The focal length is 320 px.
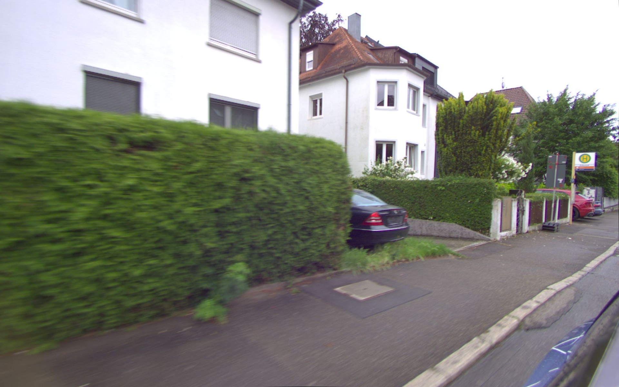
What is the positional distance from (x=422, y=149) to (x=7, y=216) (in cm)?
2177

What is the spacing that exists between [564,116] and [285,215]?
29.3 metres

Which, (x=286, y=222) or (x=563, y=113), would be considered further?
(x=563, y=113)

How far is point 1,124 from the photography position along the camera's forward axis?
2.37 m

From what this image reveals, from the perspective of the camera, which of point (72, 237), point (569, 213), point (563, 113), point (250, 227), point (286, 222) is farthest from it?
point (563, 113)

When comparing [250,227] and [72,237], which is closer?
[72,237]

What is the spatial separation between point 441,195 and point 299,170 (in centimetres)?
829

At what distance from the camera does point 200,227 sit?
3300 millimetres

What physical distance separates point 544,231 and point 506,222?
3.30 meters

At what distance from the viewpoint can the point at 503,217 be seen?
9884 millimetres

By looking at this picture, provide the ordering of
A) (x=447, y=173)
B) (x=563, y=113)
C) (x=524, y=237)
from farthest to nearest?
1. (x=563, y=113)
2. (x=447, y=173)
3. (x=524, y=237)

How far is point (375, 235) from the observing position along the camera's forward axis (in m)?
6.47

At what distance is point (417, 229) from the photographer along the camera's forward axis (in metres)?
11.5

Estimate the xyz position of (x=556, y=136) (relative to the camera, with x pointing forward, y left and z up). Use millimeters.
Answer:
(24825, -19456, 3956)

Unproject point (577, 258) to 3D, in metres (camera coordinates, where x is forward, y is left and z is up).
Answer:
(7.48, -6.36, -1.54)

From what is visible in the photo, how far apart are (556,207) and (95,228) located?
17577 mm

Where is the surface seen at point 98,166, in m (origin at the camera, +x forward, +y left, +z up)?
(2.72, 1.75, 0.19)

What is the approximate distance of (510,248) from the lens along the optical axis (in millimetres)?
8588

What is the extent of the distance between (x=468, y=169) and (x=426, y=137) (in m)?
11.5

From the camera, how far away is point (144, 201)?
2.92m

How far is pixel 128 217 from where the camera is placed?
2.86m

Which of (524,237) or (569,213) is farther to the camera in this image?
(569,213)

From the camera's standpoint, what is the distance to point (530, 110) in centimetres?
2770
